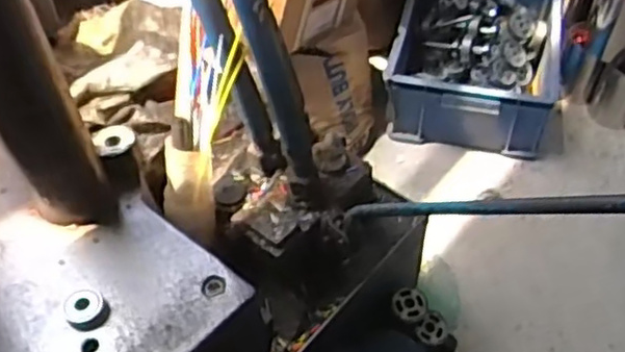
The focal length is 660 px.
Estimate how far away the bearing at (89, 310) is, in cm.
52.5
